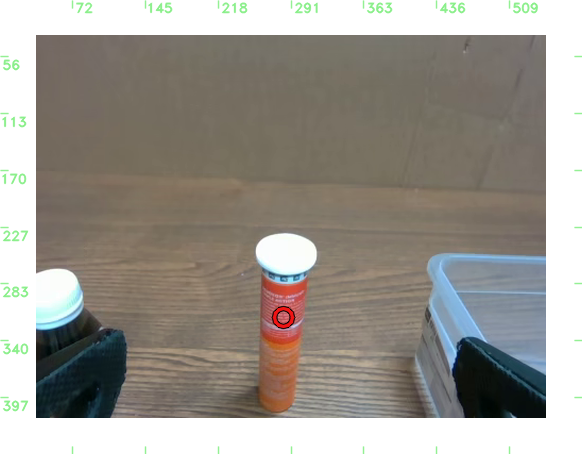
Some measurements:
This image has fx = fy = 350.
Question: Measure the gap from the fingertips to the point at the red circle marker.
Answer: 10.4 centimeters

